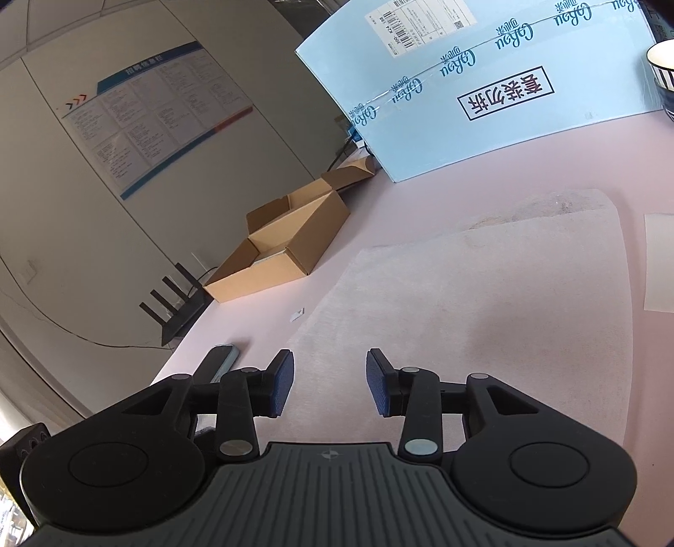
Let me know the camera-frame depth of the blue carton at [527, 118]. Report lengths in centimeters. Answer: About 30.1 cm from the camera.
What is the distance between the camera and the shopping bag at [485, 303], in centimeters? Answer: Roughly 19.8 cm from the viewpoint.
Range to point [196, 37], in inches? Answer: The depth is 67.1 in.
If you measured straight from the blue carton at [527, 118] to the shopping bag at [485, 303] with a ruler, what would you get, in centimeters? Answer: About 28.7 cm.
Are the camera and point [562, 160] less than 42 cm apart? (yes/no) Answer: Yes
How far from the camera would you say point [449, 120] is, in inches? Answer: Depth: 14.6 in.
